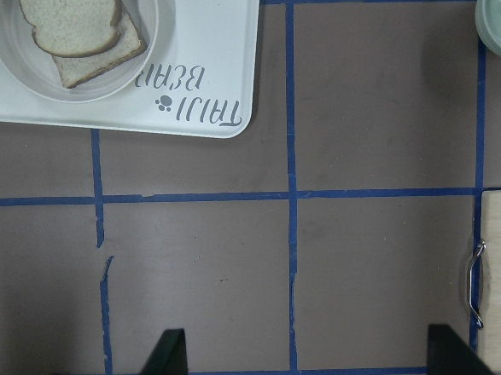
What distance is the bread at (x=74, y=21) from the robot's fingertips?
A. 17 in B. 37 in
A.
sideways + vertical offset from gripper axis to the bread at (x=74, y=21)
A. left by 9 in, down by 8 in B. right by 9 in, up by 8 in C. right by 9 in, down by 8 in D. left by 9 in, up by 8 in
D.
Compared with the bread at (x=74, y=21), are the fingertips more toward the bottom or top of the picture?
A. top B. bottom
B.
